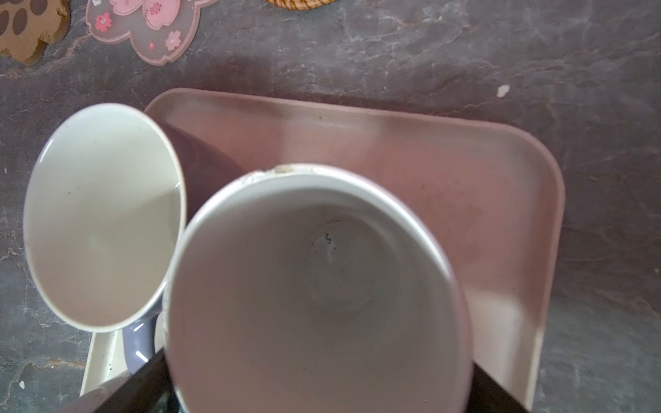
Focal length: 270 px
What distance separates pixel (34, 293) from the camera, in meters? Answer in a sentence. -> The range from the camera to pixel (34, 293) is 0.218 meters.
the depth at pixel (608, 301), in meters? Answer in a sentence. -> Seen from the camera, pixel (608, 301) lies at a depth of 0.154 meters.
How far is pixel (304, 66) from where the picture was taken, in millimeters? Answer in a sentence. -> Pixel (304, 66) lies at roughly 188 millimeters from the camera.
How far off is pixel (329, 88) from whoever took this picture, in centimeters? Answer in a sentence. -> Measured from the camera, pixel (329, 88) is 18.4 centimeters away.
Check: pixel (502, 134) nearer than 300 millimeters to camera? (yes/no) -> Yes.
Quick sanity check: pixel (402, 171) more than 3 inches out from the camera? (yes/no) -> Yes.
